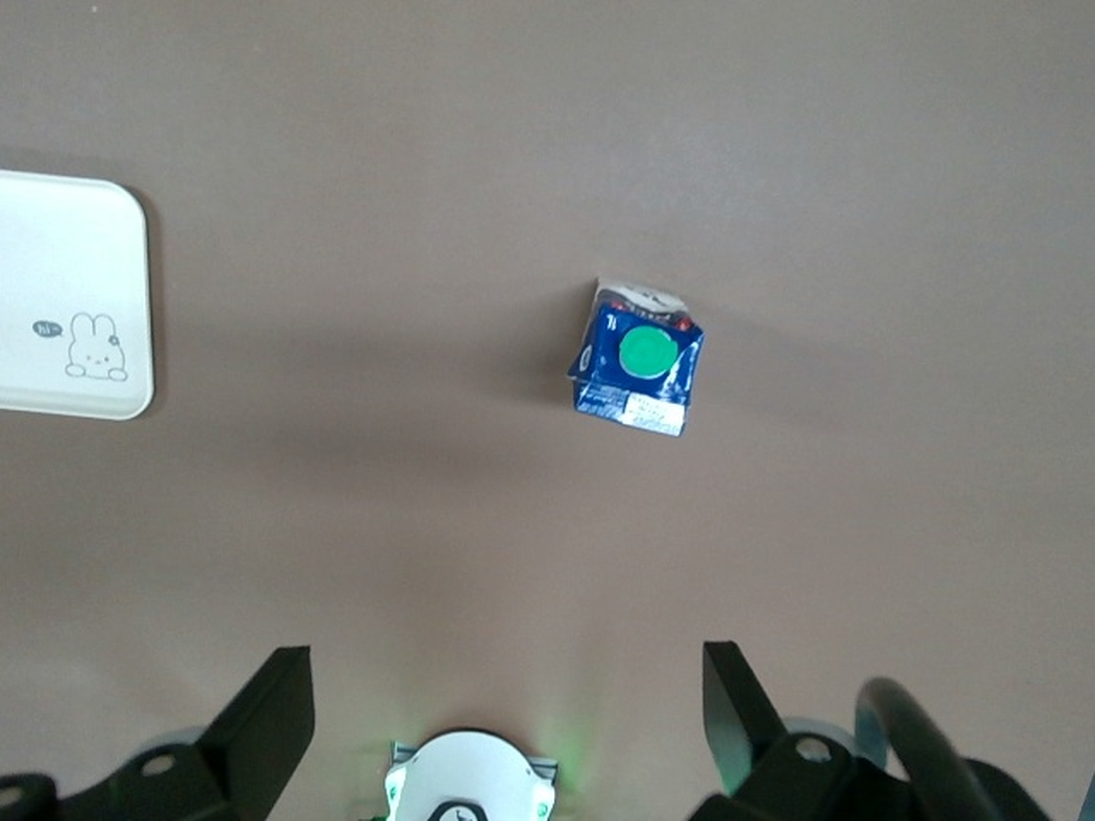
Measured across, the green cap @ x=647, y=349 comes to 3 cm.
